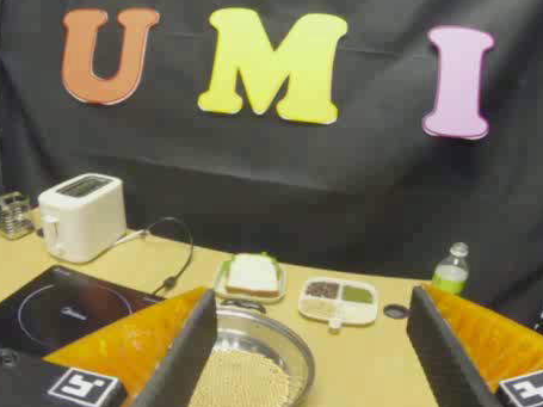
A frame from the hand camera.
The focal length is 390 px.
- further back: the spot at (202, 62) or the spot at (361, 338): spot at (202, 62)
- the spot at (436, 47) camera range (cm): 80
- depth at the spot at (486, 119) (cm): 83
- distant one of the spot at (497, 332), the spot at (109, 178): spot at (109, 178)
